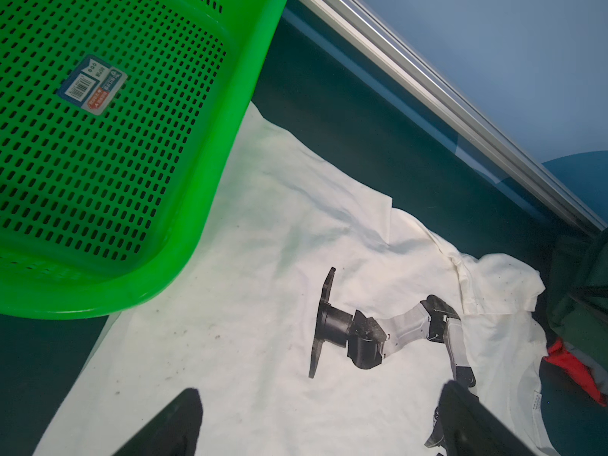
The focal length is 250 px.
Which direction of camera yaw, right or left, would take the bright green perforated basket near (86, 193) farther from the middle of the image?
Right.
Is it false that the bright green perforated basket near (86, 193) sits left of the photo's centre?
No.
